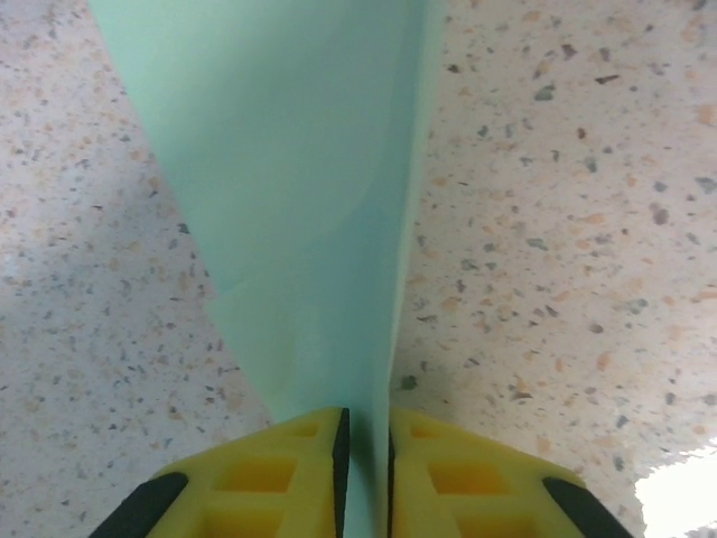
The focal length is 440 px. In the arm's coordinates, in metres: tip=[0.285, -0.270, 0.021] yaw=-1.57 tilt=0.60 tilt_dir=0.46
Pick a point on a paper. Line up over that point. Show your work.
Paper: pixel (282, 111)
Spot straight below the gripper: (366, 426)
Error right in the image ≈ -0.025 m
Error up in the image ≈ 0.076 m
Image right, in the arm's axes = (cos(yaw), sin(yaw)) = (cos(-1.57), sin(-1.57)) = (0.001, -1.000)
Image up, in the arm's axes = (-sin(yaw), cos(yaw)) = (1.000, 0.001)
Move = error right × image right + error up × image up = -0.025 × (0.001, -1.000) + 0.076 × (1.000, 0.001) = (0.076, 0.025) m
Target = tip + move = (0.285, -0.270) + (0.076, 0.025) = (0.361, -0.245) m
Length of the move = √(0.076² + 0.025²) = 0.080 m
Lined up before the move (within 0.02 m)? 0.080 ≥ 0.02, so no
